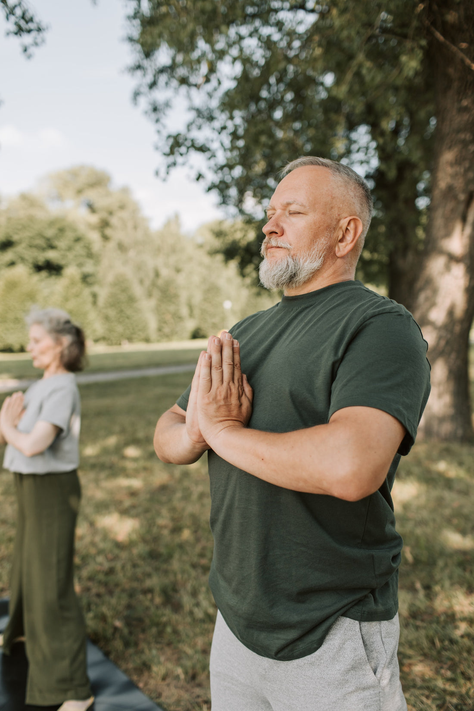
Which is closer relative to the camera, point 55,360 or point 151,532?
point 55,360

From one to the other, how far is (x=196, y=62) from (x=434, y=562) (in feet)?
21.9

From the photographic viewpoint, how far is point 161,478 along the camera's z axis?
6.32 metres

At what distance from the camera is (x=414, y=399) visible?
3.72ft

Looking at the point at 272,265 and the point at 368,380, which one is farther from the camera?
the point at 272,265

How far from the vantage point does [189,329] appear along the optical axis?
37125mm

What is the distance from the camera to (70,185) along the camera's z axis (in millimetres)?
45469

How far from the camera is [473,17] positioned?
5121mm

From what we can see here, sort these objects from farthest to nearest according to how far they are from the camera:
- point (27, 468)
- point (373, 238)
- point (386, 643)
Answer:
point (373, 238) > point (27, 468) > point (386, 643)

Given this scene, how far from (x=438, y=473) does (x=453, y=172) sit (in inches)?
148

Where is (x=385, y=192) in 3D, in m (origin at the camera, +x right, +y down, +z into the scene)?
(2.99, -3.27, 9.85)

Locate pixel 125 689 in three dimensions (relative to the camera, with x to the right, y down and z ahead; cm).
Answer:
(-65, 193, 283)

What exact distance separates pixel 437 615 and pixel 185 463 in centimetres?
256

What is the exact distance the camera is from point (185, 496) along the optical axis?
5.68 m

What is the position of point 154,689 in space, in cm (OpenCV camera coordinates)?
(-48, 194, 284)

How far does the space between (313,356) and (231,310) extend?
34866 mm

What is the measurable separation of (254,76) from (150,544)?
6821 mm

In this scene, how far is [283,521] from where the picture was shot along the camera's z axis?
1348 millimetres

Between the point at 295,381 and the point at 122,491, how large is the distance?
4.99m

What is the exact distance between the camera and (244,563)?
140 cm

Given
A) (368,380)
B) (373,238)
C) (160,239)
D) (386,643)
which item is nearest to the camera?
(368,380)

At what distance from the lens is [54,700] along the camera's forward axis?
268 cm

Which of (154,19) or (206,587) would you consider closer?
(206,587)
